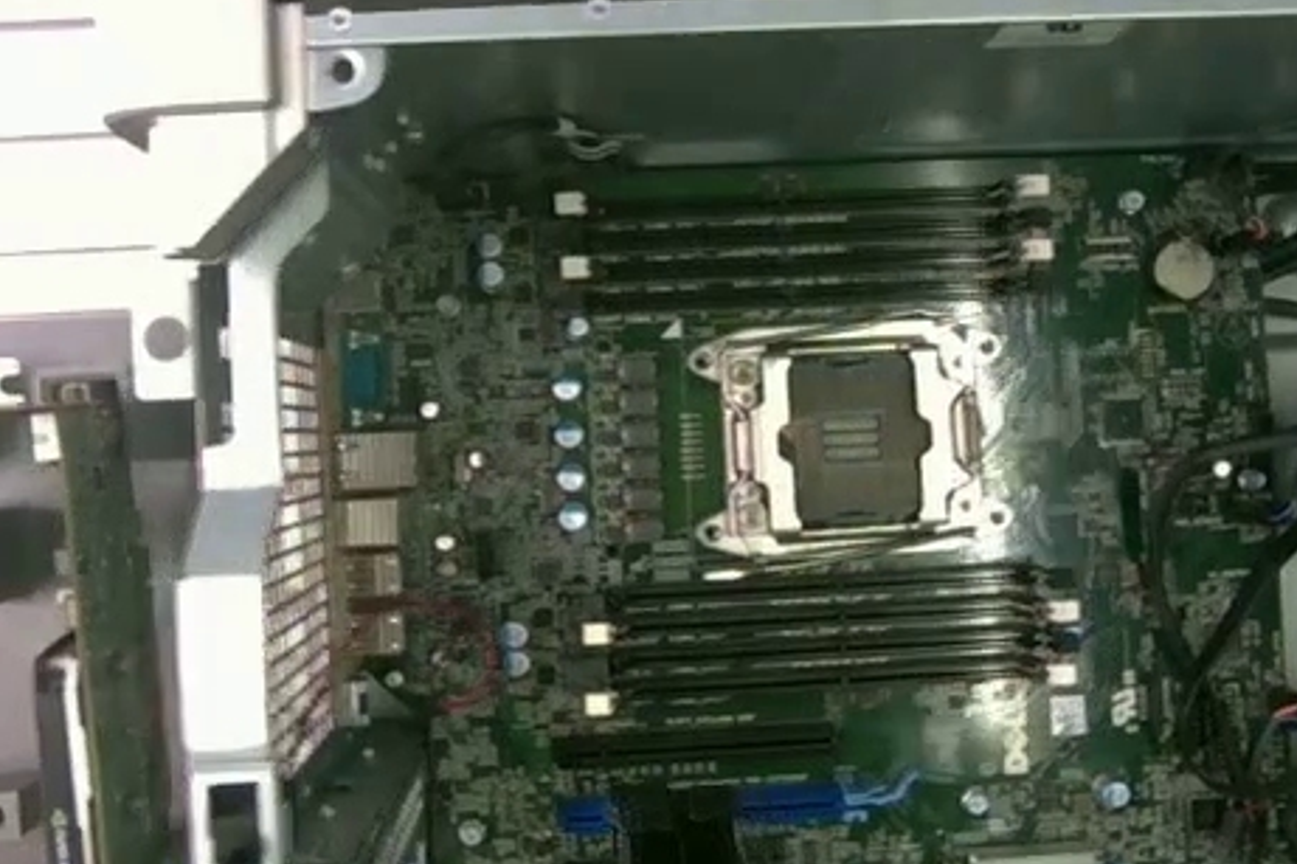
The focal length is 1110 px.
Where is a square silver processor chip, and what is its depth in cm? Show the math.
Location: (851, 423)
Opposite edges: (725, 443), (981, 430)
Apparent size = √((981 − 725)² + (443 − 430)²) = 256 px
Physical size ≈ 8.4 cm
Depth = focal length × physical size / apparent size = 1110 × 8.4 / 256 = 36.4 cm
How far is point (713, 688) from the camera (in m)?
0.360
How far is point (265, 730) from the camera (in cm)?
20.9
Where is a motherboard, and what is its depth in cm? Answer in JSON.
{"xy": [744, 474], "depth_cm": 35.8}
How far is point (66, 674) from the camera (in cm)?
29.5
